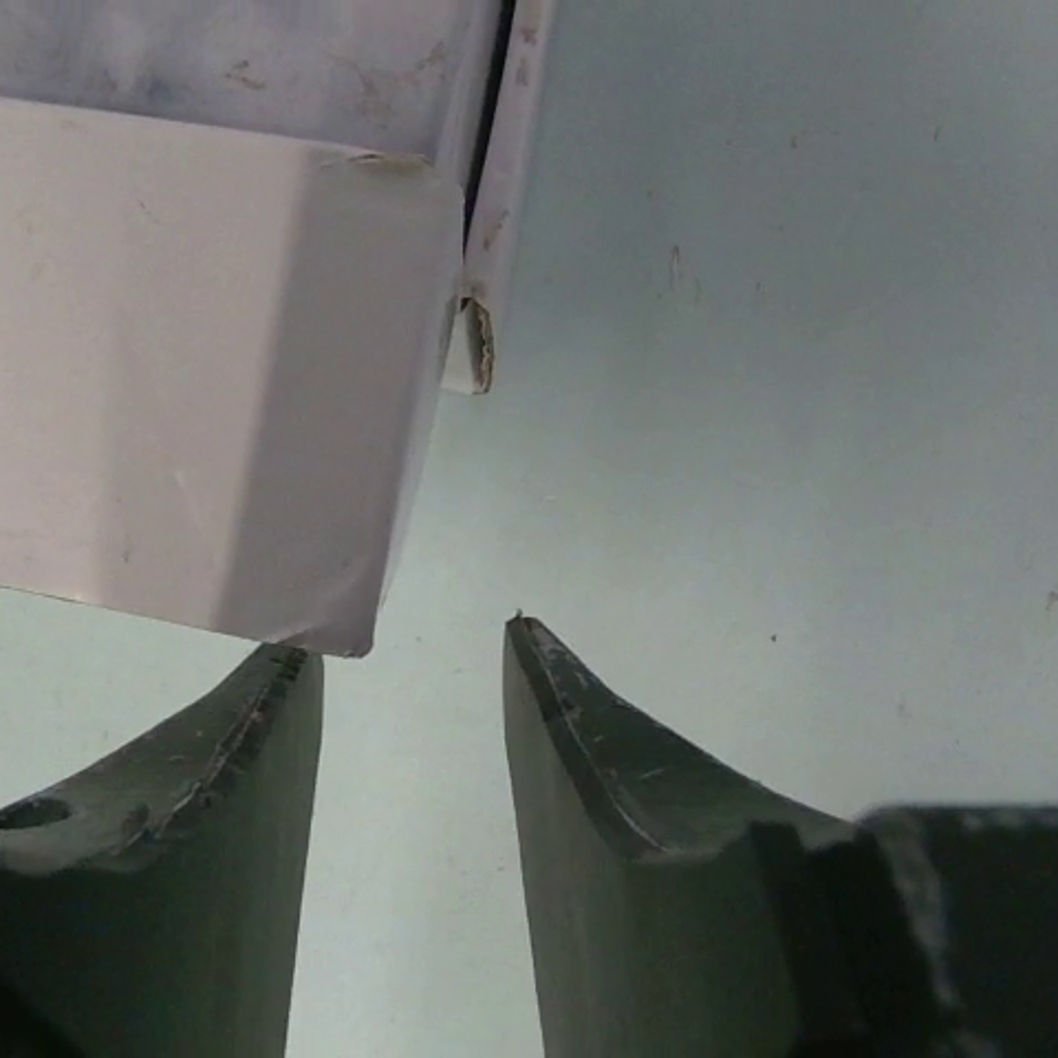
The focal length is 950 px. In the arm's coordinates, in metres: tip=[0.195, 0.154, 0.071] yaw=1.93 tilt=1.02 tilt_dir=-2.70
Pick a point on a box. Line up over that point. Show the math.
Box: at (14, 342)
Going straight down, the gripper lands at: (412, 642)
Gap right in the picture: about -0.042 m
Gap up in the picture: about 0.035 m
Picture right, in the arm's axes = (cos(yaw), sin(yaw)) = (cos(1.93), sin(1.93)) = (-0.352, 0.936)
Picture up, in the arm's axes = (-sin(yaw), cos(yaw)) = (-0.936, -0.352)
Move = gap right * picture right + gap up * picture up = -0.042 * (-0.352, 0.936) + 0.035 * (-0.936, -0.352) = (-0.018, -0.052) m
Goal = tip + move = (0.195, 0.154) + (-0.018, -0.052) = (0.177, 0.102) m
Length of the move = sqrt((-0.018)^2 + (-0.052)^2) = 0.055 m
Lined up to begin with (within 0.02 m)? 0.055 >= 0.02, so no
